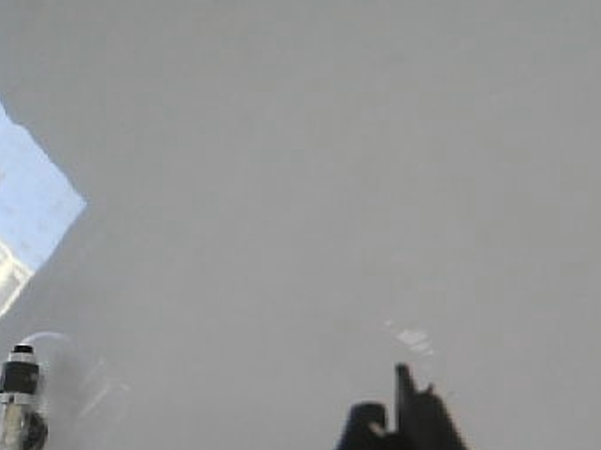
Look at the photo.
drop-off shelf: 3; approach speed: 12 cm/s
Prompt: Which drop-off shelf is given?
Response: The drop-off shelf is 3.

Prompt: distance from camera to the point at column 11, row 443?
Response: Close to 25.4 in.

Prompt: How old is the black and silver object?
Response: The photo can't tell its age.

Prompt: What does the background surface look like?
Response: It is a plain, smooth grey surface with a few faint shiny reflections.

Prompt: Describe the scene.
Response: A mostly empty grey surface fills the view. A light blue piece with a whitish part below it enters from the left edge, and a black and silver cylindrical object sits at the lower left. Blurry dark shapes, probably the gripper, poke up from the bottom edge.

